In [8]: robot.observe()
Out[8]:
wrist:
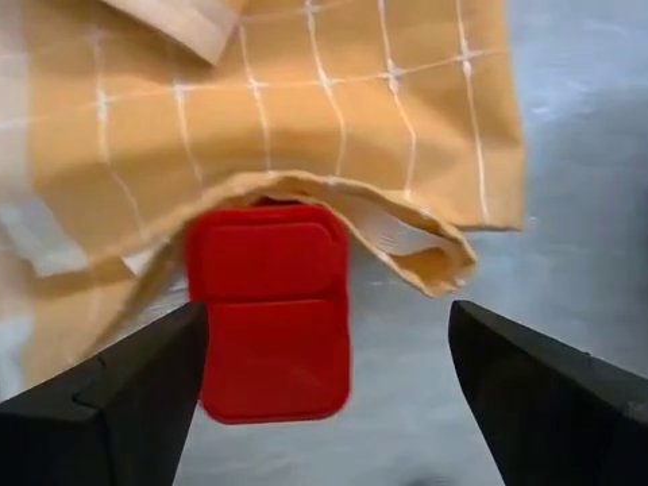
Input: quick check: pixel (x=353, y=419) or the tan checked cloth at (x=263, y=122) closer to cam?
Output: tan checked cloth at (x=263, y=122)
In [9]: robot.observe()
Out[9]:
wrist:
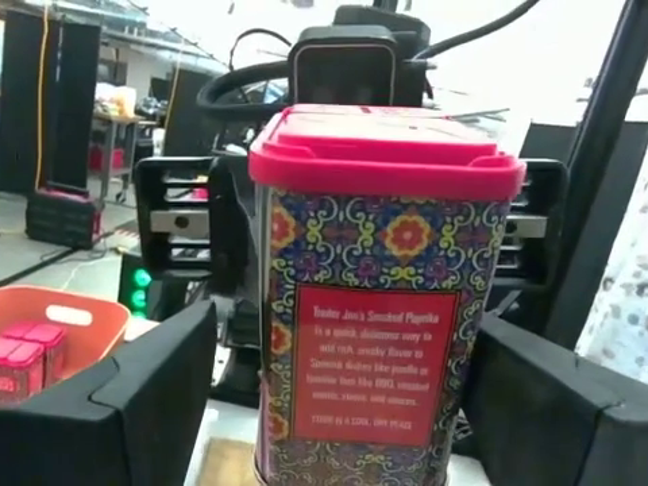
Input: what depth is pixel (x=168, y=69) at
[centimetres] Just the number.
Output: 450.8
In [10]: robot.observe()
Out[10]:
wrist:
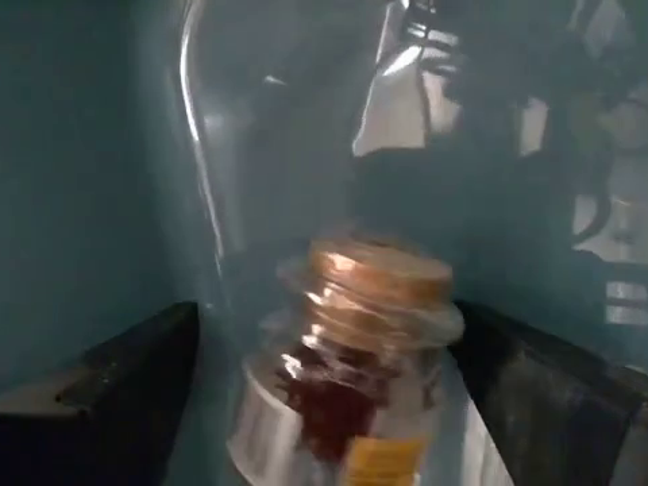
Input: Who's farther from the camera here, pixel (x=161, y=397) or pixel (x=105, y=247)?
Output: pixel (x=105, y=247)
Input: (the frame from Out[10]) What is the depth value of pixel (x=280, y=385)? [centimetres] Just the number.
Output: 8.5
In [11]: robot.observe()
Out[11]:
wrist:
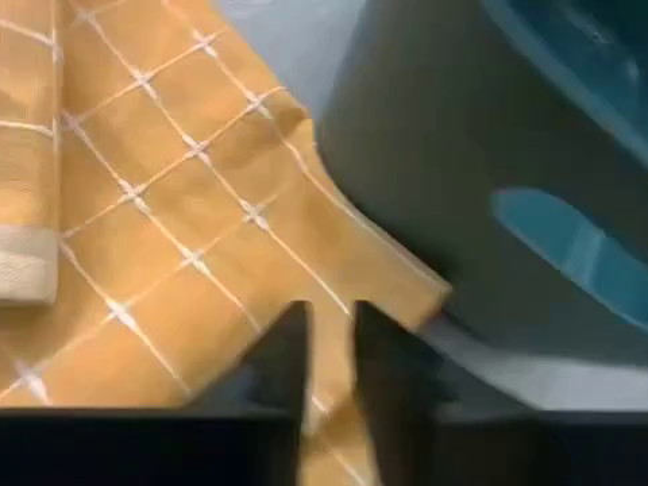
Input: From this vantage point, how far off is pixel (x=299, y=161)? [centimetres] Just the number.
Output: 17.9
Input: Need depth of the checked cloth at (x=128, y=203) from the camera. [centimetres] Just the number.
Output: 15.6
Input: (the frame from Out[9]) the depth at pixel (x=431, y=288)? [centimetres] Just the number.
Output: 8.0
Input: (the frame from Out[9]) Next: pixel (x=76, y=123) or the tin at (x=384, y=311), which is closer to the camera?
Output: tin at (x=384, y=311)
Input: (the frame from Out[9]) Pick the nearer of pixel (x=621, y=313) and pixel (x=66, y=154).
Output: pixel (x=621, y=313)
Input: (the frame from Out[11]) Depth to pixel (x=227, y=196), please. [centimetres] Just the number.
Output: 16.9
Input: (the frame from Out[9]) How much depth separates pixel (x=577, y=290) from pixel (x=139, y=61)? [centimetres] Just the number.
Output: 136.1
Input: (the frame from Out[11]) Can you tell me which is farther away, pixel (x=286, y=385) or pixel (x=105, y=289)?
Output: pixel (x=105, y=289)
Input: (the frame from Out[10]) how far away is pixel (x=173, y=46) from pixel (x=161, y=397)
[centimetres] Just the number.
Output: 8.2
